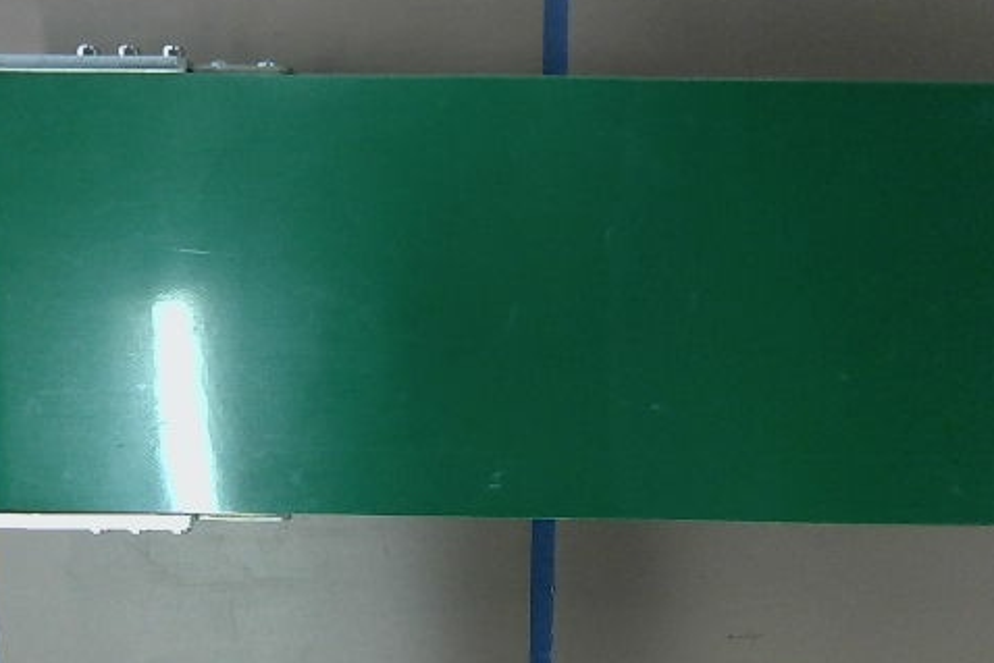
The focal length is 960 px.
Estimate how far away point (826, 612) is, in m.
0.410
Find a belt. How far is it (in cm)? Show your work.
Position in the image: (502, 300)
Endpoints: (497, 517), (502, 80)
Size in pixels = √((502 - 497)² + (517 - 80)²) = 437 px
Actual size ≈ 14.8 cm
Distance = focal length × actual size / size in pixels = 960 × 14.8 / 437 = 32.5 cm
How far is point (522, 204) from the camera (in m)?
0.322
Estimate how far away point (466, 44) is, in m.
0.382
